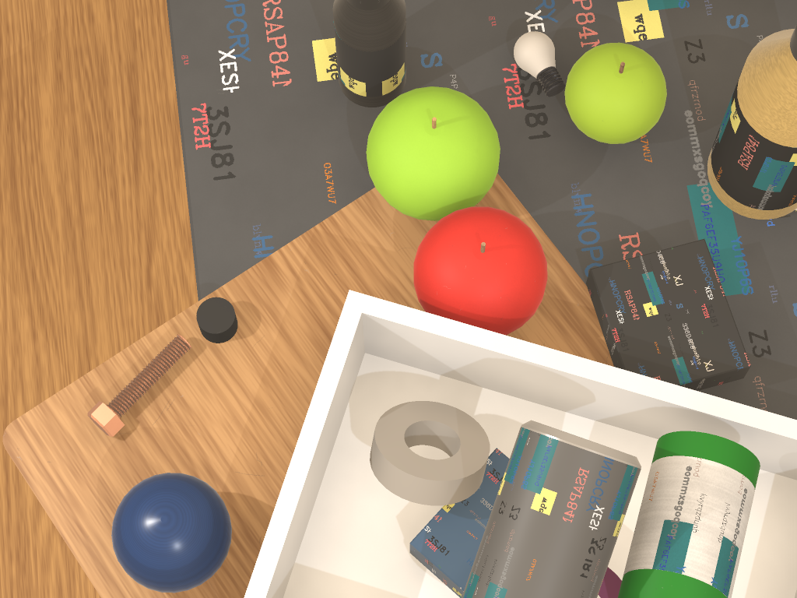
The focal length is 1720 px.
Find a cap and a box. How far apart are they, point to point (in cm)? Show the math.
Cap: pixel (217, 320), depth ≈ 102.3 cm
Box: pixel (669, 318), depth ≈ 101.3 cm
Gap in the image plane ≈ 26.7 cm
Depth gap = 102.3 - 101.3 = 1.0 cm
Straight-line distance = √(gap in the image plane² + depth gap²) = √(26.7² + 1.0²) = 26.7 cm
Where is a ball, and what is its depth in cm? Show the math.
Pixel: (171, 532)
Edge pixels: (111, 532), (231, 532)
Span in pixels = 231 - 111 = 120 px
Real span ≈ 6.6 cm
Distance from the camera = focal length × real span / span in pixels = 1720 × 6.6 / 120 = 94.6 cm
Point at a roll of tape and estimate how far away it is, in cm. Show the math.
Pixel: (422, 472)
Edge pixels: (373, 439), (485, 467)
Span in pixels = √((485 - 373)² + (467 - 439)²) = 115 px
Real span ≈ 6.4 cm
Distance from the camera = focal length × real span / span in pixels = 1720 × 6.4 / 115 = 95.7 cm
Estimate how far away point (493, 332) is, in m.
0.959
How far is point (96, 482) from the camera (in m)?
1.008
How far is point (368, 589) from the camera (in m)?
0.983
